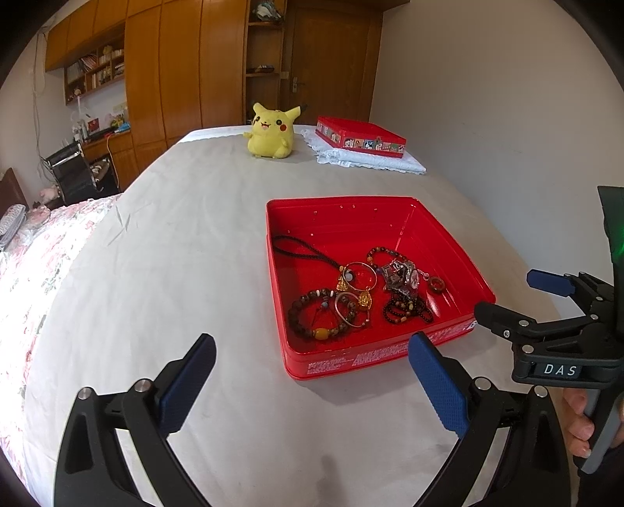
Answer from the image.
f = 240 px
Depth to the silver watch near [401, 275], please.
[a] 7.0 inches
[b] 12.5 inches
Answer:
b
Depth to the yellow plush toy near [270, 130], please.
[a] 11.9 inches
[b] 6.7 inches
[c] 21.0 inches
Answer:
c
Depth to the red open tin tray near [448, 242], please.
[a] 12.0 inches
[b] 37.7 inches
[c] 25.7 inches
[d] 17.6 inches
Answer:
a
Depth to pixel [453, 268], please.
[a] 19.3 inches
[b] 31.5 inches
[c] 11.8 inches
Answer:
c
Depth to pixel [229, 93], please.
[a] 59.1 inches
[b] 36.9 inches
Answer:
a
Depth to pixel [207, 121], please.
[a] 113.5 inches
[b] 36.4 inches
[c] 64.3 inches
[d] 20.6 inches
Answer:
c
